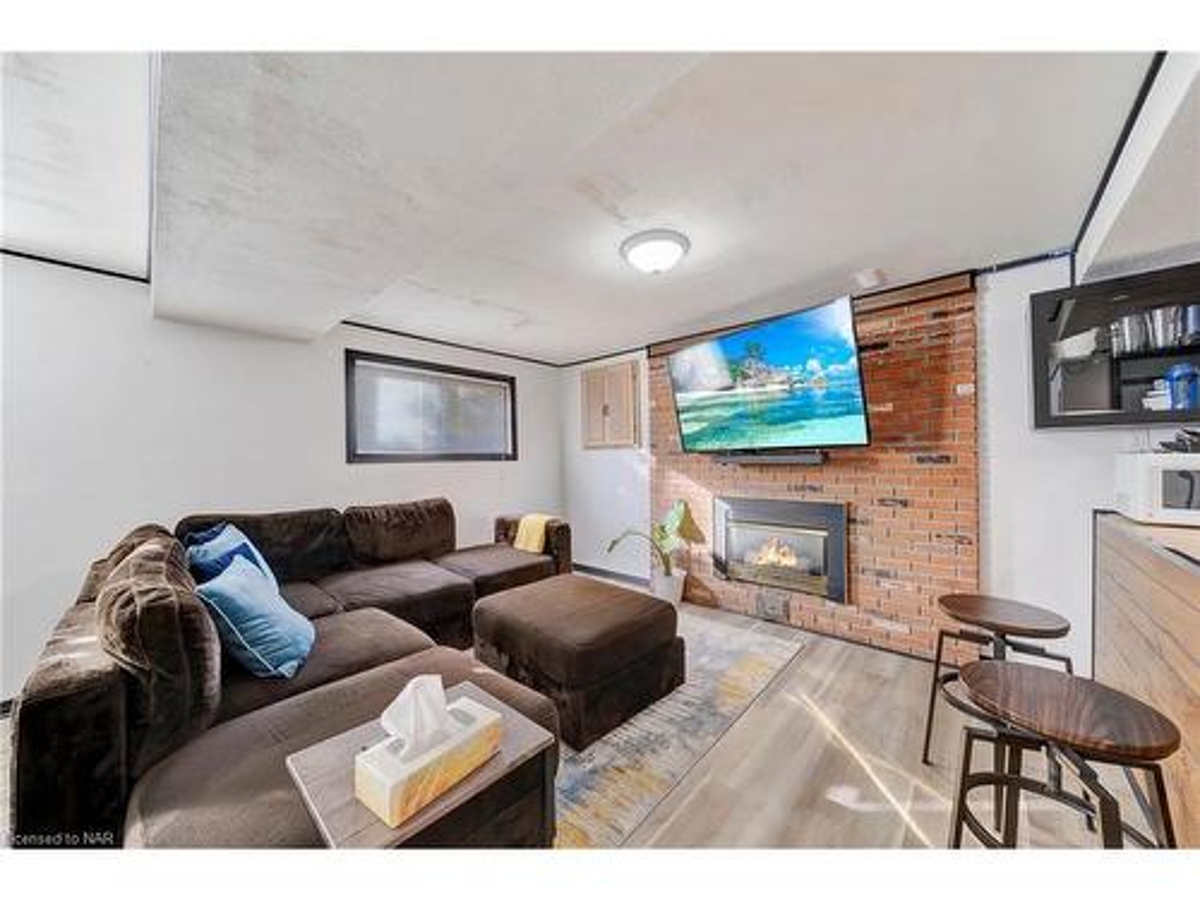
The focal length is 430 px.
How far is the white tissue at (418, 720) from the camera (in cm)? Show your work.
Edge pixels: (414, 677), (414, 756)
Real size ≈ 17.7 cm
Apparent size = 756 − 677 = 79 px
Depth = focal length × real size / apparent size = 430 × 17.7 / 79 = 96.3 cm
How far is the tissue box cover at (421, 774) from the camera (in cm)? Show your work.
Edge pixels: (360, 803), (491, 708)
Real size ≈ 33.5 cm
Apparent size = √((491 − 360)² + (803 − 708)²) = 162 px
Depth = focal length × real size / apparent size = 430 × 33.5 / 162 = 88.9 cm
